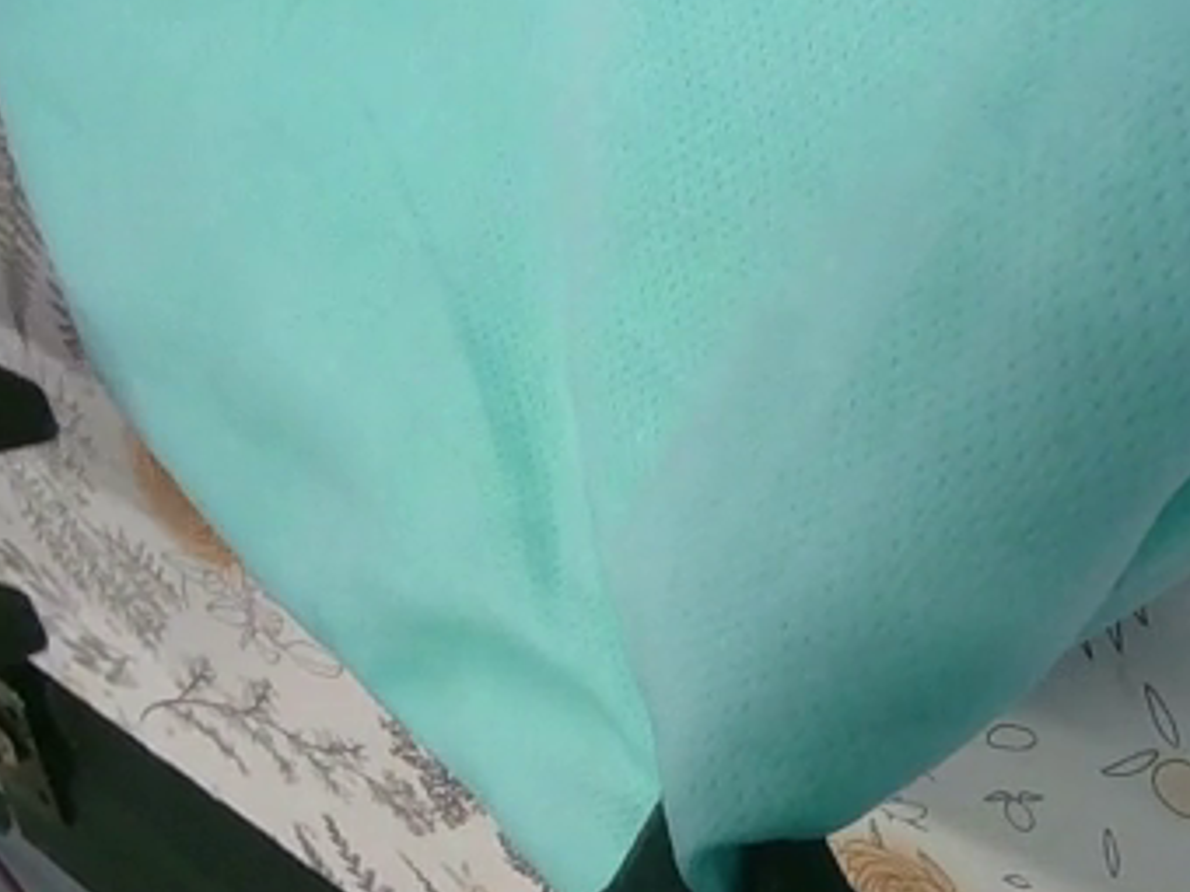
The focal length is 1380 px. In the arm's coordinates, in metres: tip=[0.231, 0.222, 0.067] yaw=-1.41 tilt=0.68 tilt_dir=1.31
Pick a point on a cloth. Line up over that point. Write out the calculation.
Cloth: pixel (1142, 110)
Going straight down, the gripper lands at: (984, 575)
Gap right in the image ≈ 0.022 m
Gap up in the image ≈ 0.070 m
Image right, in the arm's axes = (cos(yaw), sin(yaw)) = (cos(-1.41), sin(-1.41)) = (0.160, -0.987)
Image up, in the arm's axes = (-sin(yaw), cos(yaw)) = (0.987, 0.160)
Move = gap right × image right + gap up × image up = 0.022 × (0.160, -0.987) + 0.070 × (0.987, 0.160) = (0.073, -0.011) m
Goal = tip + move = (0.231, 0.222) + (0.073, -0.011) = (0.304, 0.211) m
Distance to move = √(0.073² + (-0.011)²) = 0.074 m
Lined up to begin with (within 0.02 m)? 0.074 ≥ 0.02, so no
